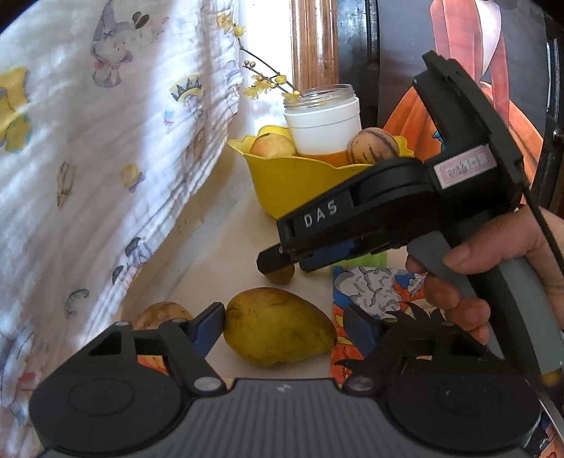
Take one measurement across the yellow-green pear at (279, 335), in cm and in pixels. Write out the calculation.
Actual span ~ 4.7 cm
Opposite edges: (272, 287), (284, 364)
Span in pixels = sqrt((284 - 272)**2 + (364 - 287)**2) = 78 px
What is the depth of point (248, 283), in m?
0.24
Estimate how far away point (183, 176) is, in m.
0.18
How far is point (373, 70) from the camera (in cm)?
50.3
